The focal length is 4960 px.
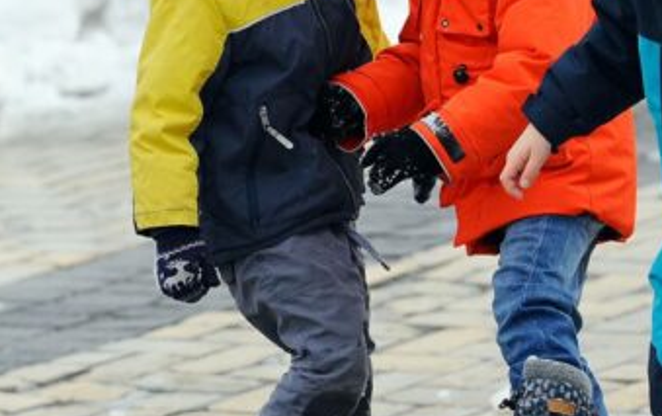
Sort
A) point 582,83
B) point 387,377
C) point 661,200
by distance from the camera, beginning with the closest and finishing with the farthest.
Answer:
1. point 582,83
2. point 387,377
3. point 661,200

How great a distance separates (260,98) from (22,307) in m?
5.75

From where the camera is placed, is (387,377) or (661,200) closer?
(387,377)

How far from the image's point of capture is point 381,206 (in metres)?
16.5

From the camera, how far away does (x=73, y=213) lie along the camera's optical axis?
17.1 metres

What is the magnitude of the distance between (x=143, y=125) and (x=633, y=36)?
1.03 meters

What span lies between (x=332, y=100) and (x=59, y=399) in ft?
12.0

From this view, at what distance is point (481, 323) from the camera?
13.5 meters

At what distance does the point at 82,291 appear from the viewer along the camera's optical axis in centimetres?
1489

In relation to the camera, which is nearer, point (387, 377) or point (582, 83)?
point (582, 83)

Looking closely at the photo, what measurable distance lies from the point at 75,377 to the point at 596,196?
4187mm

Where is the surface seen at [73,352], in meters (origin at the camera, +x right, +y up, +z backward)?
(-0.70, -0.39, -13.48)

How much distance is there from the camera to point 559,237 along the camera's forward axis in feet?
29.1

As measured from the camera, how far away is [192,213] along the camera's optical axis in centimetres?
868

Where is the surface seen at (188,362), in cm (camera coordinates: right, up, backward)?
(-38, -41, -1313)

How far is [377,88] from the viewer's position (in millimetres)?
9064

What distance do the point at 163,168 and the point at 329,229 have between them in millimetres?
568

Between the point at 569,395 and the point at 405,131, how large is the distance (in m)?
0.54

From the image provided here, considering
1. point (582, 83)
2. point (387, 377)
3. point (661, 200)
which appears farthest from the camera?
point (661, 200)

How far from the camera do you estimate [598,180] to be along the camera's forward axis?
29.5ft

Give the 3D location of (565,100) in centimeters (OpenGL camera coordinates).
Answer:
(39, 18, -816)

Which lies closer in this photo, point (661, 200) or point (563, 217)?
point (563, 217)

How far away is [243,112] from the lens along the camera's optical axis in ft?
29.3
